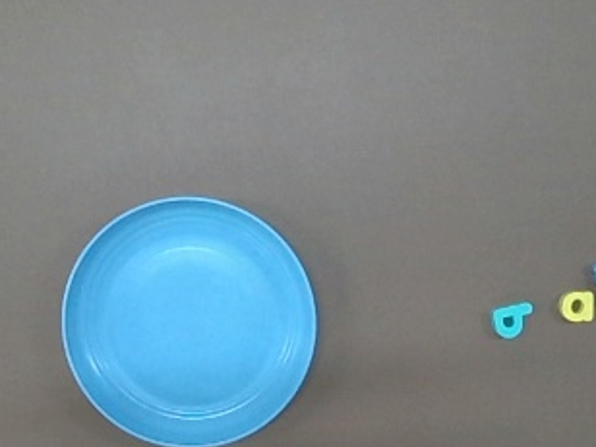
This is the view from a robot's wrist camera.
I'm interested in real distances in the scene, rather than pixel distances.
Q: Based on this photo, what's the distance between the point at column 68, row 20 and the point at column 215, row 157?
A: 158 mm
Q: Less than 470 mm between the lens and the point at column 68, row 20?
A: no
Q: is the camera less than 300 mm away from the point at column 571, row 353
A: no
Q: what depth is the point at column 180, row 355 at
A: 589 mm
